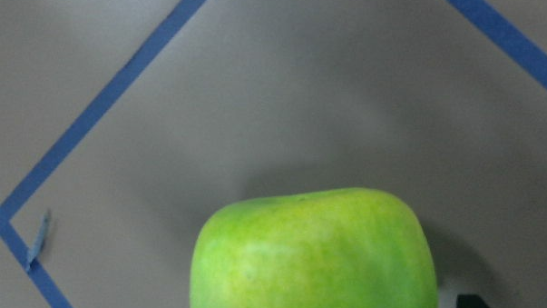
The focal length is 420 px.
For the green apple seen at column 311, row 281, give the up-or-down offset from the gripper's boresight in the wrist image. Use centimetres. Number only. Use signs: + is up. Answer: 2.5
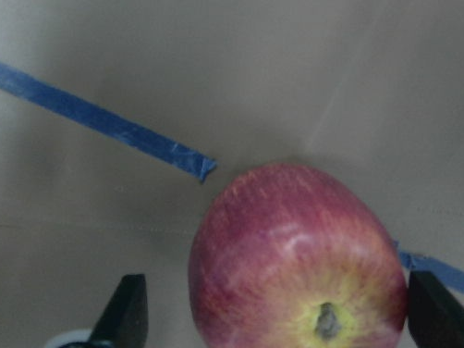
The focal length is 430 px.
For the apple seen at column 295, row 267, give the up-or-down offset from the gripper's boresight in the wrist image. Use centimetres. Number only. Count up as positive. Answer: 1.9
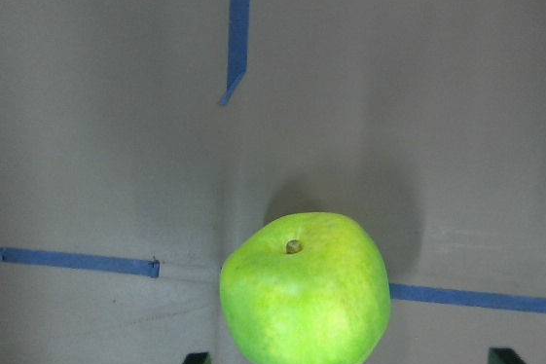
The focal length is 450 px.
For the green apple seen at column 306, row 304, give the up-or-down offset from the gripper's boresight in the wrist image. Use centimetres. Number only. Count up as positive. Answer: 0.5
